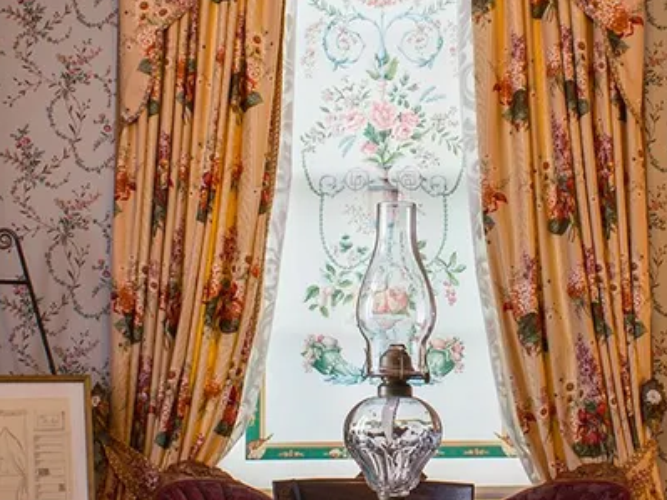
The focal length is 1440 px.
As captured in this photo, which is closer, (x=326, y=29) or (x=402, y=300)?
(x=402, y=300)

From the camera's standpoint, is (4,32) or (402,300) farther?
(4,32)

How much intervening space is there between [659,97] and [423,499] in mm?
2037

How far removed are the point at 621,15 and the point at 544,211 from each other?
686mm

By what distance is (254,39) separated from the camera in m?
4.70

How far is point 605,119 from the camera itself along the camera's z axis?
4632mm

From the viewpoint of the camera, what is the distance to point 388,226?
7.16 ft

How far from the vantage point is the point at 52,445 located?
14.2ft

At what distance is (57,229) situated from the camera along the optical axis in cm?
476

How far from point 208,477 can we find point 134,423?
30 centimetres

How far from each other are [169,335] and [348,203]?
2.42ft

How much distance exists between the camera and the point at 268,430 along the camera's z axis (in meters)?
4.76

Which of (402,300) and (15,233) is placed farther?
(15,233)

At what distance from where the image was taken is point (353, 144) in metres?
4.79

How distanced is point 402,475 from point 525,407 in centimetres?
260

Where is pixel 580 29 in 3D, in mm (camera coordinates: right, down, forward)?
(804, -717, 4644)

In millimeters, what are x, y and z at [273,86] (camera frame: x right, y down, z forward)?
(-195, -533, 4701)

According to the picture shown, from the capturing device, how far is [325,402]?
4.75 metres

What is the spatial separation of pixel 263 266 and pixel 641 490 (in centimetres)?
140

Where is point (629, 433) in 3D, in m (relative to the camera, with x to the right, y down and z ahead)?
(0.94, 0.58, 4.53)

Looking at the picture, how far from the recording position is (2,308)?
4750mm
